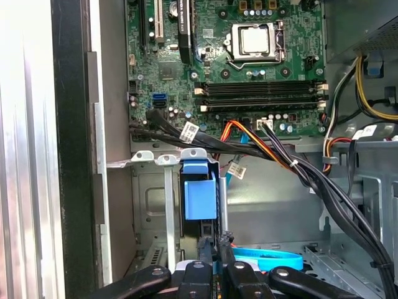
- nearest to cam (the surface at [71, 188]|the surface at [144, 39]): The surface at [71, 188].
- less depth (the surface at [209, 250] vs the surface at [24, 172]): The surface at [209, 250].
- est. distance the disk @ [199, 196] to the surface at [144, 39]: 223 millimeters.
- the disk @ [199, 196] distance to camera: 166 millimeters.
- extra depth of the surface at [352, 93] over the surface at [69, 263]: 168 millimeters.
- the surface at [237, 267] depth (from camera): 108 millimeters.
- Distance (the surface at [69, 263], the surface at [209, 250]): 85 millimeters.
